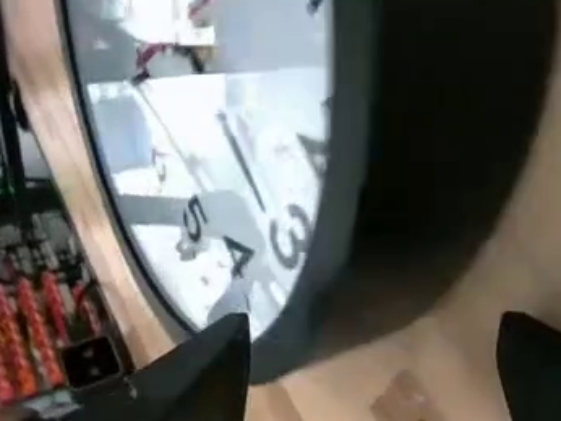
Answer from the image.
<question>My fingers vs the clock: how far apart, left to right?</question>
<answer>left 7 millimeters</answer>
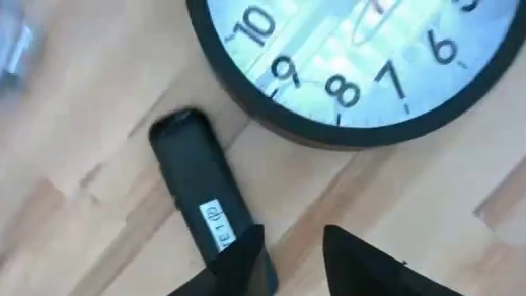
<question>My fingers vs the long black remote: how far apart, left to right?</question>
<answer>left 61 millimeters</answer>
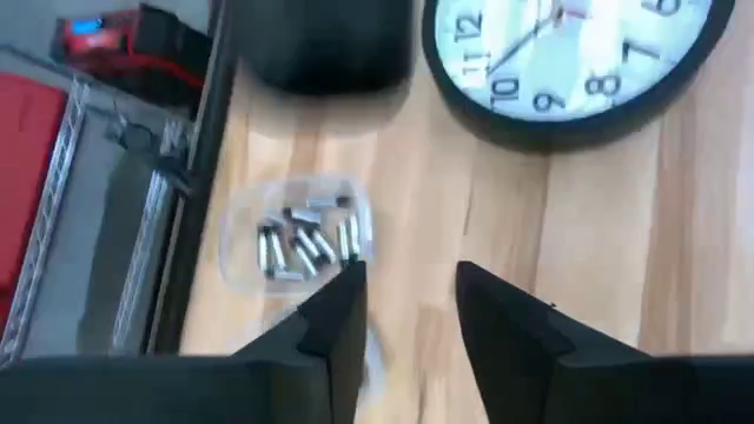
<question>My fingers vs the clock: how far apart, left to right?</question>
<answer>right 121 millimeters</answer>
